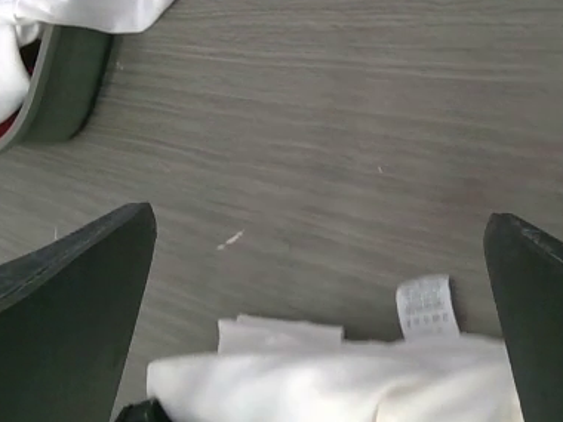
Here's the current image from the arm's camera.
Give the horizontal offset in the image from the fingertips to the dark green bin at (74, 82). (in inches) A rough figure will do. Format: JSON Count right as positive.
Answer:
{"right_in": -7}
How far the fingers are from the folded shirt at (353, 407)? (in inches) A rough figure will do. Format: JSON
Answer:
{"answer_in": 5}
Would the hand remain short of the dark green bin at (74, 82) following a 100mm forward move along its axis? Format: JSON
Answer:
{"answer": true}
